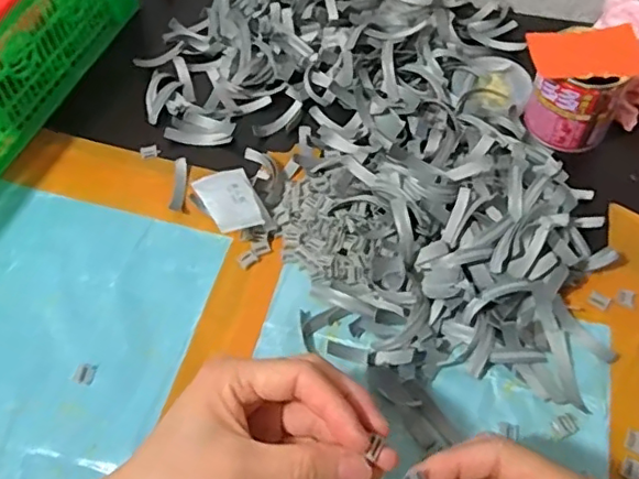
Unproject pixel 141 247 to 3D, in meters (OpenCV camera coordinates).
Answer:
(-0.128, 0.005, 0.448)

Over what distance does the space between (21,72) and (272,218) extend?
0.242m

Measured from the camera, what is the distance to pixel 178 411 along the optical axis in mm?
303

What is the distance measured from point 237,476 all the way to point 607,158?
386 mm

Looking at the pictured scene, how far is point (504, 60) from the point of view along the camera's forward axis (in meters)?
0.516

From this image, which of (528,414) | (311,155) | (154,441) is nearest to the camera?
(154,441)

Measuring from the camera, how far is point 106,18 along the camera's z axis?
0.579 metres

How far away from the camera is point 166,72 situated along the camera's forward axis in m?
0.546

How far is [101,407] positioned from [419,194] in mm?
250

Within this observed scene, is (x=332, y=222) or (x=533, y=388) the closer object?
(x=533, y=388)

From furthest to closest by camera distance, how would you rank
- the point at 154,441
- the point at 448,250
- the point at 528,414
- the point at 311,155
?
the point at 311,155 → the point at 448,250 → the point at 528,414 → the point at 154,441

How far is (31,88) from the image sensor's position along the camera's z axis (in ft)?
1.683

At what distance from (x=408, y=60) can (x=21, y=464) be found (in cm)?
40.9

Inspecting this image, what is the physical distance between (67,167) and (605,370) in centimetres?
42.1

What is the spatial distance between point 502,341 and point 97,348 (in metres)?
0.260

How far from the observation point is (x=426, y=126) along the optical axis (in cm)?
48.8

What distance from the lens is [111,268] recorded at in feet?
1.445

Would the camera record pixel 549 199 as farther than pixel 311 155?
No

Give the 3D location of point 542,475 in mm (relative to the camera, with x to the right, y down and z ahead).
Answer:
(100, 105, 276)

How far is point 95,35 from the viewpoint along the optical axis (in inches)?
22.52

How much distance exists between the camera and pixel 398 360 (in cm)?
39.0

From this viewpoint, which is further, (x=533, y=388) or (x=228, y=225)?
(x=228, y=225)

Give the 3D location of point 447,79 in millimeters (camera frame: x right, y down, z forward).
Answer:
(107, -134, 509)
